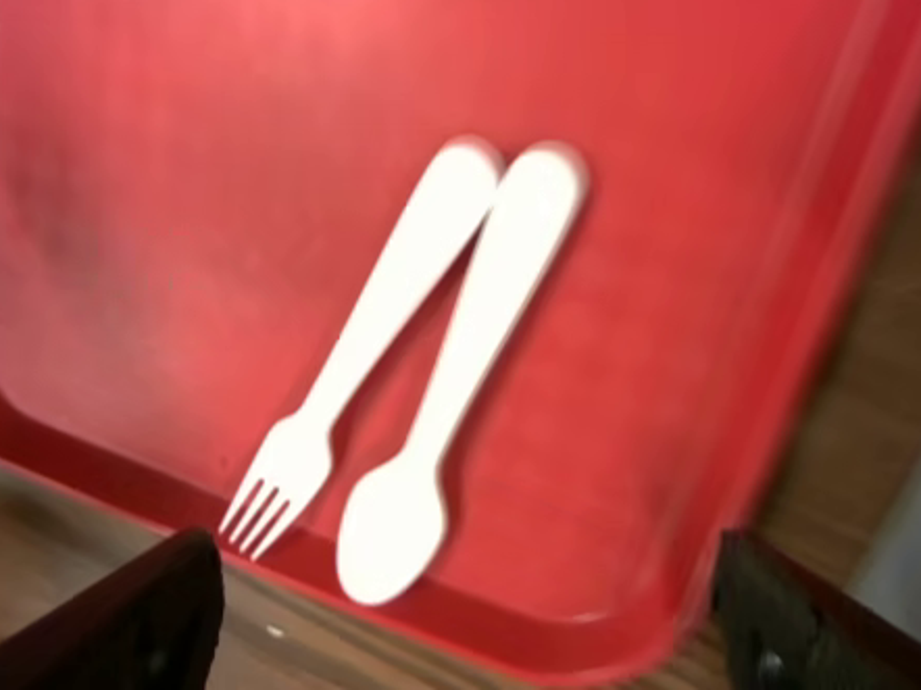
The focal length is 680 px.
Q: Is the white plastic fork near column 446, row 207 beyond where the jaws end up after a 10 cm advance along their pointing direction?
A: yes
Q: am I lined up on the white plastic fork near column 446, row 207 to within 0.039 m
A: yes
